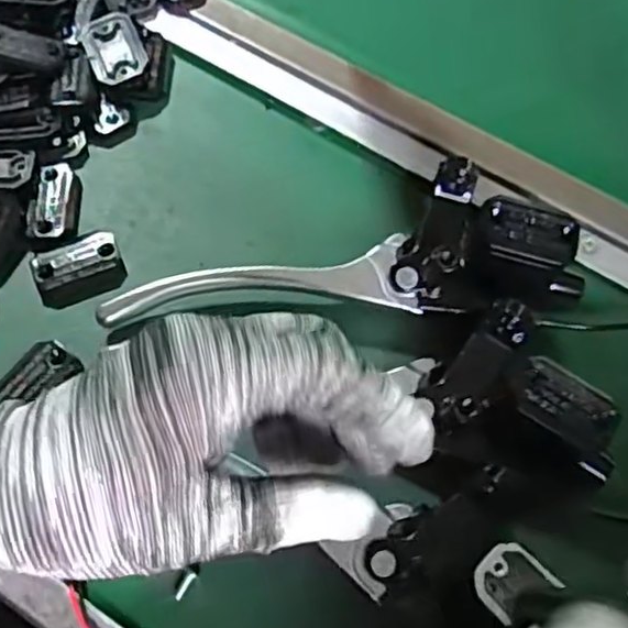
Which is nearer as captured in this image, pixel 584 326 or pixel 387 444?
pixel 387 444

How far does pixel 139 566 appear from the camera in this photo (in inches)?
8.29

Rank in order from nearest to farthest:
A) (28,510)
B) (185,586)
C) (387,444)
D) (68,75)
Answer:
(28,510), (387,444), (185,586), (68,75)

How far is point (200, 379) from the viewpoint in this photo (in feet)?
0.674

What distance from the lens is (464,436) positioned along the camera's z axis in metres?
0.306

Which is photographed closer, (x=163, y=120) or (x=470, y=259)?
(x=470, y=259)

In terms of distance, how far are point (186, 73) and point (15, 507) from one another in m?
0.273

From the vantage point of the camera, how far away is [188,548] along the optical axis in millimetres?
211

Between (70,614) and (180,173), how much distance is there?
21.5 centimetres

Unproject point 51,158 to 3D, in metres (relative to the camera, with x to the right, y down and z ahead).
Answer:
(-0.133, -0.078, 0.372)

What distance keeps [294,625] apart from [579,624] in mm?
129

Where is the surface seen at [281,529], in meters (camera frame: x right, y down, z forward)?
(-0.010, 0.064, 0.220)

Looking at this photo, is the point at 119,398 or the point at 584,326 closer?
the point at 119,398

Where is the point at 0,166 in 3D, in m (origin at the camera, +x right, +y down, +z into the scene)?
(-0.155, -0.073, 0.362)

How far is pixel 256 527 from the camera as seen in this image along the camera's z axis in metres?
0.217

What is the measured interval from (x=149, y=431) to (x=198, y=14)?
0.289 meters

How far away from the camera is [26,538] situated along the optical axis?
203mm

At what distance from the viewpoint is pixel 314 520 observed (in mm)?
226

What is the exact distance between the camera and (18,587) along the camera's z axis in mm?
292

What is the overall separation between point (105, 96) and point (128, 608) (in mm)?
250

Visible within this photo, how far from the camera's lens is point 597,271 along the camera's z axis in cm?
36.4

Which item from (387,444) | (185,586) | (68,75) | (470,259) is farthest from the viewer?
(68,75)

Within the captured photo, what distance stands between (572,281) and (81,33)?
27.5cm
